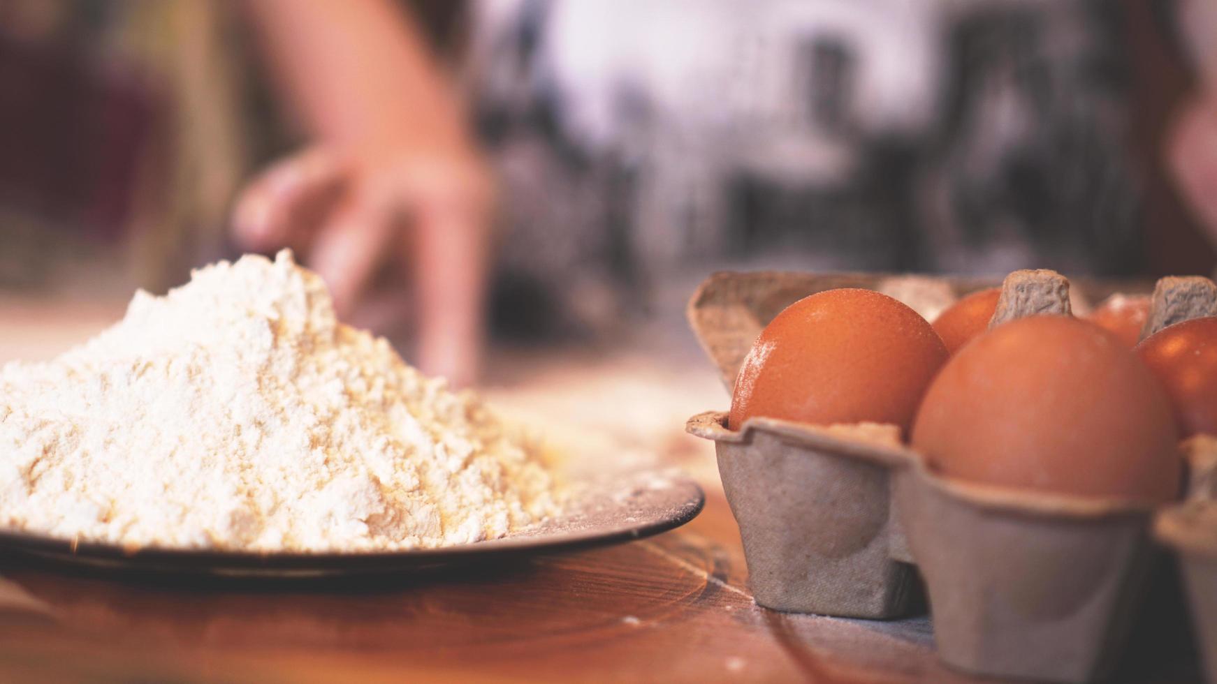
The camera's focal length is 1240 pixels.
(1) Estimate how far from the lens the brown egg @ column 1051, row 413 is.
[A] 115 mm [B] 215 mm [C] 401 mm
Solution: [B]
